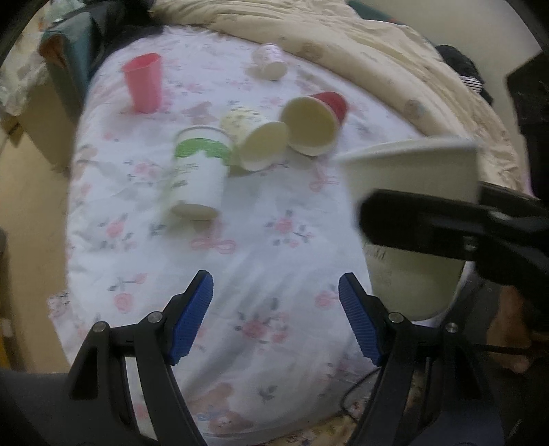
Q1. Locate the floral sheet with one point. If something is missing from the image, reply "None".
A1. (275, 240)

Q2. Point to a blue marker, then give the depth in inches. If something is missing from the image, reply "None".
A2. None

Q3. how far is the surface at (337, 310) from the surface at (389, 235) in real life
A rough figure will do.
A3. roughly 7 in

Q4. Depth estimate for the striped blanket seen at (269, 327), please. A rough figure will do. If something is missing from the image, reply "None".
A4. None

